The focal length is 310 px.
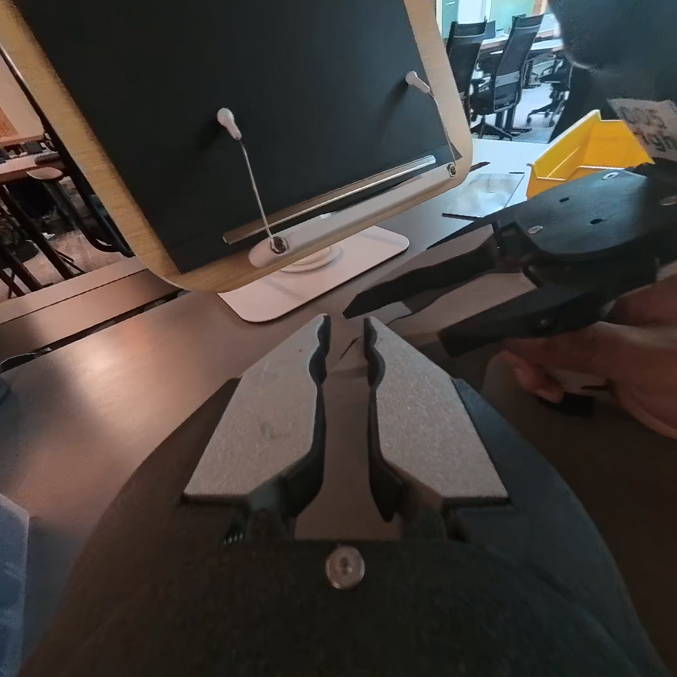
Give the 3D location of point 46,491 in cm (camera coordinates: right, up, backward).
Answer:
(-18.6, -9.8, -20.6)

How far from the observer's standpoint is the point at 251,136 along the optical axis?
0.22 meters

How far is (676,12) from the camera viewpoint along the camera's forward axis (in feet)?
0.27

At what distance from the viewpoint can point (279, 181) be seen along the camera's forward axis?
23.3cm

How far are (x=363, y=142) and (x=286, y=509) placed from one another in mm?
284

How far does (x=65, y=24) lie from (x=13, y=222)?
117.56 inches

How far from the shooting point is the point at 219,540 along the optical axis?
0.186ft

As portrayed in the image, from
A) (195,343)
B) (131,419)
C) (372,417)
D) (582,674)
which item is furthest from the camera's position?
(195,343)

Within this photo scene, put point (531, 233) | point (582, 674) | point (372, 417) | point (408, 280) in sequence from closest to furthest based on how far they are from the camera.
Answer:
point (582, 674)
point (372, 417)
point (531, 233)
point (408, 280)

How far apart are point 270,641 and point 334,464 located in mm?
153

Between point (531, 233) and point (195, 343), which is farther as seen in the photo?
point (195, 343)

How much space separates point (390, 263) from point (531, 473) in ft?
1.04

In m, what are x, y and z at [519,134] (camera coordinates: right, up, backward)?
(2.079, 2.333, -3.592)

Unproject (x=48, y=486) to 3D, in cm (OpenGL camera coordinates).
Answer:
(-18.7, -9.6, -20.8)

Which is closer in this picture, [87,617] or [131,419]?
[87,617]

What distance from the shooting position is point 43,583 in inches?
6.51

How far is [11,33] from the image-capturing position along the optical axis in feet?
0.56

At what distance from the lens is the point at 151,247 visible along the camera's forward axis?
0.654 feet

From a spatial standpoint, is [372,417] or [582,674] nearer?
[582,674]

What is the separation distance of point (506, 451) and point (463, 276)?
0.13 meters

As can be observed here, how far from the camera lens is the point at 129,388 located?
26.8cm

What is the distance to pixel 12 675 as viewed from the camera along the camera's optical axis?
5.38 inches

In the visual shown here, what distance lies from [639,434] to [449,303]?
14.7cm
